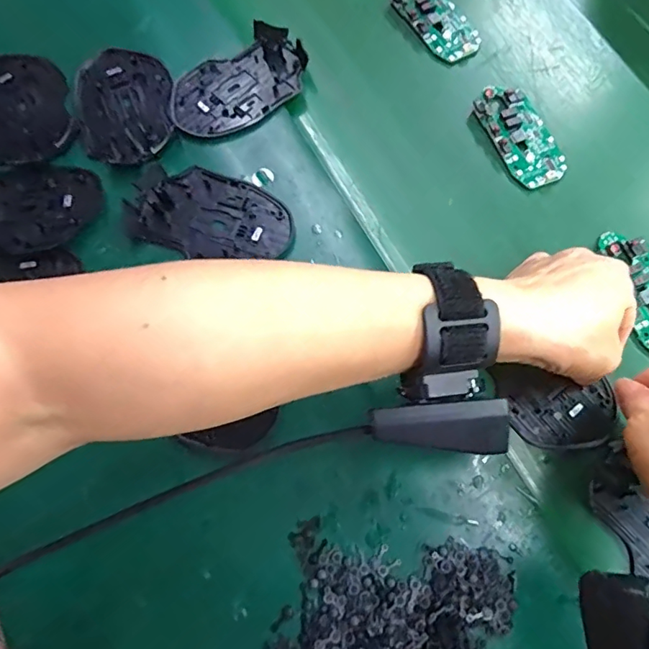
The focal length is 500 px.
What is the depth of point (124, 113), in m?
0.385
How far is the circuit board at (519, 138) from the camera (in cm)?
39.3
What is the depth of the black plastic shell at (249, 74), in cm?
39.3
